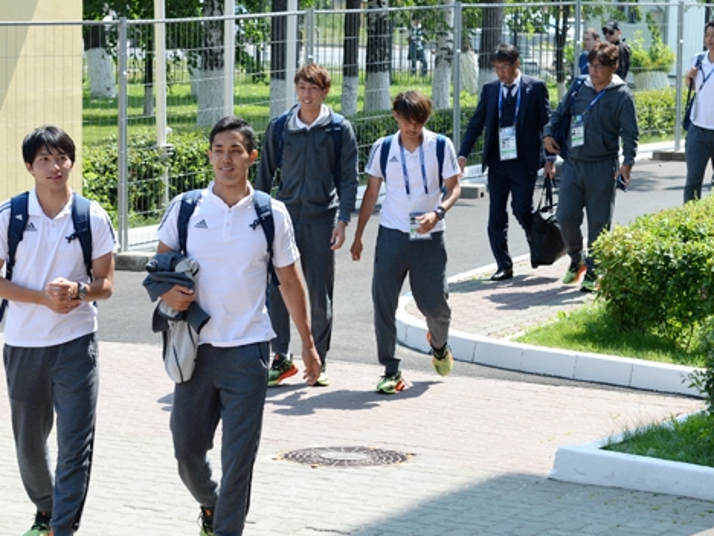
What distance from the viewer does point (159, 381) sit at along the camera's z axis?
407 inches

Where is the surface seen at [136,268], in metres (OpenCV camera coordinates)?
(-2.02, 0.00, 15.28)

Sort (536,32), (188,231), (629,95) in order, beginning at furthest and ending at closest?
(536,32), (629,95), (188,231)

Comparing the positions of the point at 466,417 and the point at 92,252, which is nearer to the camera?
the point at 92,252

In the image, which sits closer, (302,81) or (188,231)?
(188,231)

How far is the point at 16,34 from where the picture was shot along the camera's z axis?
1530 centimetres

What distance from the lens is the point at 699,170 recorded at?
14.8 meters

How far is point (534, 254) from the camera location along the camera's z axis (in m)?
13.4

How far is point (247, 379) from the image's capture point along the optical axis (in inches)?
245

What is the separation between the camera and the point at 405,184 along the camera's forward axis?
32.4 feet

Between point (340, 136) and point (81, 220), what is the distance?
11.8 feet

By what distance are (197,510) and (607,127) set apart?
618 centimetres

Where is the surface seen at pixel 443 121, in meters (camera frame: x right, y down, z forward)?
(1.13, -1.91, 21.70)

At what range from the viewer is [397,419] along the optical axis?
9.32 metres

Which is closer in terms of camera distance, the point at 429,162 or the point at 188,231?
the point at 188,231

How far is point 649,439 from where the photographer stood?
818 centimetres

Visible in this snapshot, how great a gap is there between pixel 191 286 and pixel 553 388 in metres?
4.42

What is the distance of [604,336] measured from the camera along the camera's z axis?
36.0 ft

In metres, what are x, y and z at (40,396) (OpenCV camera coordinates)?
(-1.24, 0.50, 6.53)

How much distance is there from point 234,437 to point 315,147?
3926 millimetres

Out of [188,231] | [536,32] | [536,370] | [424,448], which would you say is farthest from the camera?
[536,32]

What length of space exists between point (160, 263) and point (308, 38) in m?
11.9

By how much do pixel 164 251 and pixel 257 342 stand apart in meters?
0.51
